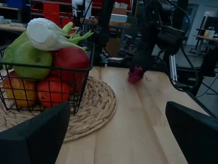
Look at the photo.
Input: To point the jaws dead-on at the green pear at x=28, y=60, how much should they move horizontally and vertically in the gripper's frame in cm?
Output: left by 15.9 cm, up by 0.2 cm
Input: How far is the green pear at x=28, y=60 beyond where the jaws currently end, along the gripper axis in cm?
Output: 17.9 cm
